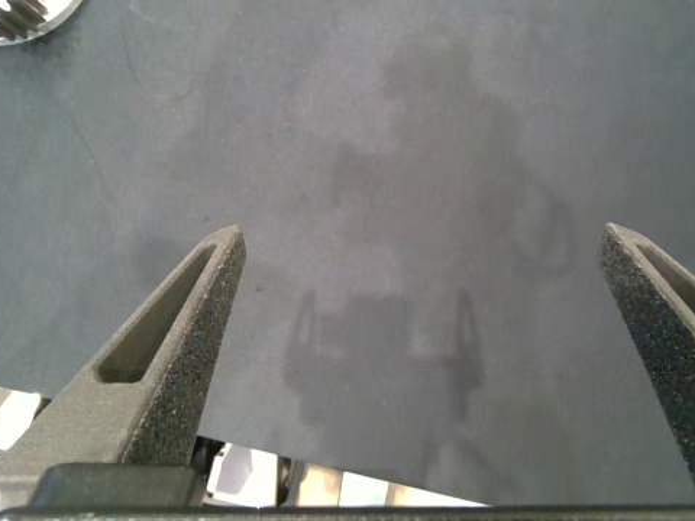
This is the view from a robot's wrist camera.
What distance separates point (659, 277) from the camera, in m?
It's 0.095 m away.
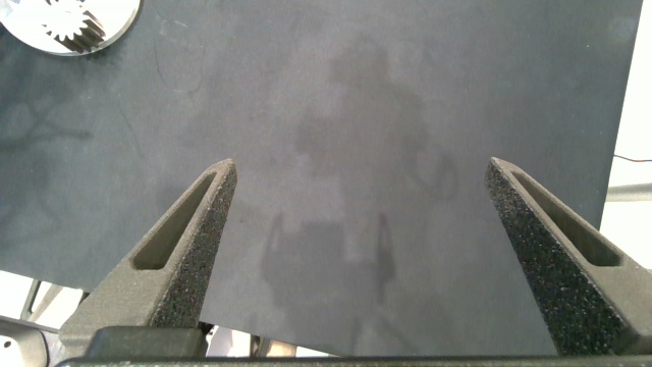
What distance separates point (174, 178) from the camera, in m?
It's 0.327 m away.
